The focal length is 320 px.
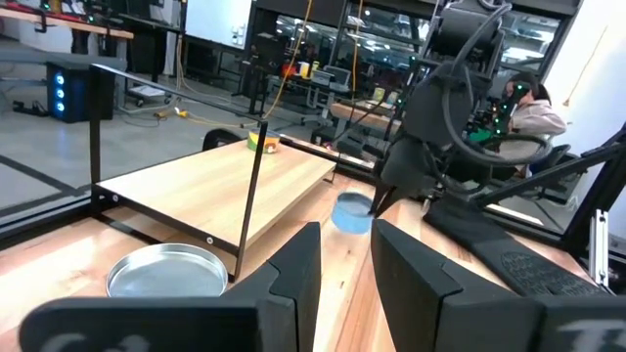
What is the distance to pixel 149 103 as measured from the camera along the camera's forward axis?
346.0 centimetres

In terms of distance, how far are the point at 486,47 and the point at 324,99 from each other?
319.7 centimetres

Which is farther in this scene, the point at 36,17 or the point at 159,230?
the point at 36,17

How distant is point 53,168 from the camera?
1913 mm

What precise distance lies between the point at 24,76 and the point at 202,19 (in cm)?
172.8

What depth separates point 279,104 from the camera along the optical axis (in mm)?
3656

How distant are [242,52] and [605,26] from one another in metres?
3.71

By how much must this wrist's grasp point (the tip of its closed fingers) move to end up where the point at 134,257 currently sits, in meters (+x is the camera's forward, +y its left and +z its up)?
(0.091, 0.126, -0.031)

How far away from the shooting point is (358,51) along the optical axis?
11.258 feet

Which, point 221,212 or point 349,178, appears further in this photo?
point 349,178

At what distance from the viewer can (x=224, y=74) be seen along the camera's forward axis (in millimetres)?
3782

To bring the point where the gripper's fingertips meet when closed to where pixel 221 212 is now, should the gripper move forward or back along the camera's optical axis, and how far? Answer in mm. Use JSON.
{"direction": "forward", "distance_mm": 271}

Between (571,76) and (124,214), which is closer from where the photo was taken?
(124,214)

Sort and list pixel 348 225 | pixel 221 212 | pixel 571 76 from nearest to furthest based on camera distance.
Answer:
1. pixel 221 212
2. pixel 348 225
3. pixel 571 76

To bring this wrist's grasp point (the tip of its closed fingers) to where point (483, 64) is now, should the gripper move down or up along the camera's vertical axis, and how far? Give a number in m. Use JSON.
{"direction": "up", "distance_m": 0.145}

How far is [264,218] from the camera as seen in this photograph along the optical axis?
0.39m

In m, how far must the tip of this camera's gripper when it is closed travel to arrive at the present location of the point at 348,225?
0.35

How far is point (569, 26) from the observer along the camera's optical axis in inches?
127.87

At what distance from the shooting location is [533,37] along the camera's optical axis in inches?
133.33

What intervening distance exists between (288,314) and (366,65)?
3.71 meters

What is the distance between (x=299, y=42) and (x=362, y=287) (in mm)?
3434

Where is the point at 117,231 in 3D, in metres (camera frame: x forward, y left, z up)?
(0.373, 0.235, -0.061)

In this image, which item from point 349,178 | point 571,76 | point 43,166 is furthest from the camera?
point 571,76

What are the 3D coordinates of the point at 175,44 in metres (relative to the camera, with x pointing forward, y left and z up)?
(3.558, 1.588, 1.527)

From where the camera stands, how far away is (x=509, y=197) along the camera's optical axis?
723 mm

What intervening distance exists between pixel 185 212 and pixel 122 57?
3329mm

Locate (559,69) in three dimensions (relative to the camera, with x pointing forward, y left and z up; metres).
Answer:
(3.325, -2.588, 1.163)
